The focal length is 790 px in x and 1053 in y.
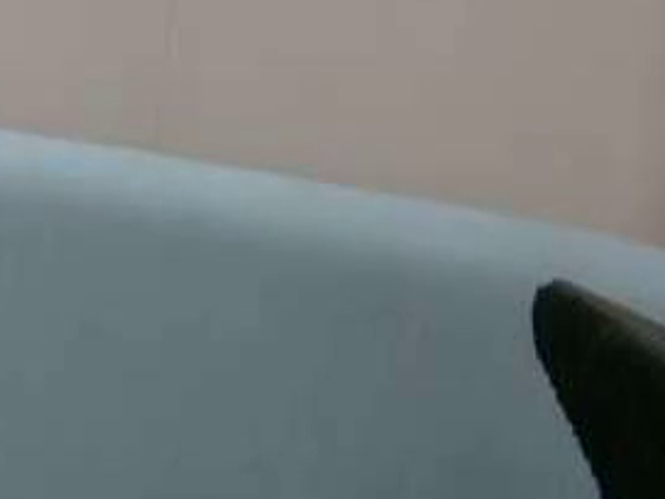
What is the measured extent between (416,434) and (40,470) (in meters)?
0.19

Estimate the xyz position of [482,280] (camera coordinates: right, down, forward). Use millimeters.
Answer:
(73, 12, 431)

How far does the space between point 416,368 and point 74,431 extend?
176 mm

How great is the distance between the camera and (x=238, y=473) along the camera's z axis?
40.1 centimetres

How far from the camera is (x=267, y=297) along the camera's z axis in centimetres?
40.1

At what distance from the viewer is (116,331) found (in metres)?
0.38

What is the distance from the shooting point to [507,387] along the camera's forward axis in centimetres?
43.1

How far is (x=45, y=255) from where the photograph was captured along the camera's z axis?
14.76 inches

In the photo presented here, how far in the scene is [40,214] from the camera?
14.80 inches

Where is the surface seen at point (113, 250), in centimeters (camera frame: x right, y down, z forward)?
(-10.9, 0.0, 38.4)

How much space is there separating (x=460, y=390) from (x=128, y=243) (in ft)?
0.58

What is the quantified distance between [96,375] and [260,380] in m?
0.08

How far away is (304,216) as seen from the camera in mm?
413

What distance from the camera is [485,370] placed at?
0.43 metres

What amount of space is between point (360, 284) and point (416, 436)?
0.214 ft

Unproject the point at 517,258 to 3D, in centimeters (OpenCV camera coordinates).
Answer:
(9.1, 0.4, 44.2)

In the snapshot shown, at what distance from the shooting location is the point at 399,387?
0.42 meters

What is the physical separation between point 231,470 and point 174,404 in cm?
3.9
